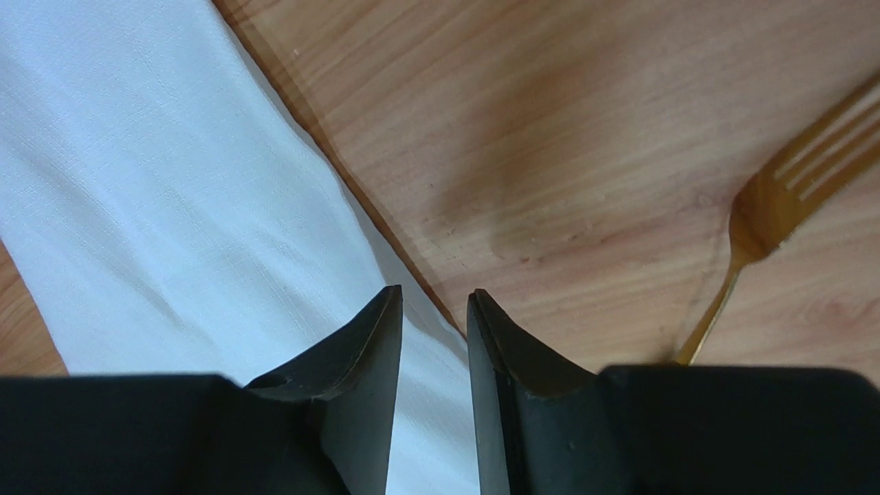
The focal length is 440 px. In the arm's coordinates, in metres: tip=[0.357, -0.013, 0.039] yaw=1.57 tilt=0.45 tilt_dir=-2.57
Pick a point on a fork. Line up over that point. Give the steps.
Fork: at (832, 152)
Going straight down, the gripper lands at: (449, 261)
Offset right in the picture ≈ 0.106 m
Offset up in the picture ≈ 0.051 m
Picture right, in the arm's axes = (cos(yaw), sin(yaw)) = (cos(1.57), sin(1.57)) = (0.001, 1.000)
Picture up, in the arm's axes = (-sin(yaw), cos(yaw)) = (-1.000, 0.001)
Move = offset right * picture right + offset up * picture up = 0.106 * (0.001, 1.000) + 0.051 * (-1.000, 0.001) = (-0.051, 0.106) m
New position = tip + move = (0.357, -0.013) + (-0.051, 0.106) = (0.306, 0.093) m
Distance to move = sqrt((-0.051)^2 + 0.106^2) = 0.118 m
Already lined up (within 0.02 m)? 0.118 >= 0.02, so no
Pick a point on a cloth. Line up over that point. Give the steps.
Cloth: at (196, 246)
Going straight down, the gripper lands at: (449, 261)
Offset right in the picture ≈ -0.118 m
Offset up in the picture ≈ -0.009 m (measured in the arm's xy plane; from this camera angle, the point appears above the landing spot)
Picture right, in the arm's axes = (cos(yaw), sin(yaw)) = (cos(1.57), sin(1.57)) = (0.001, 1.000)
Picture up, in the arm's axes = (-sin(yaw), cos(yaw)) = (-1.000, 0.001)
Move = offset right * picture right + offset up * picture up = -0.118 * (0.001, 1.000) + (-0.009) * (-1.000, 0.001) = (0.009, -0.118) m
New position = tip + move = (0.357, -0.013) + (0.009, -0.118) = (0.366, -0.131) m
Distance to move = sqrt(0.009^2 + (-0.118)^2) = 0.118 m
Already lined up (within 0.02 m)? 0.118 >= 0.02, so no
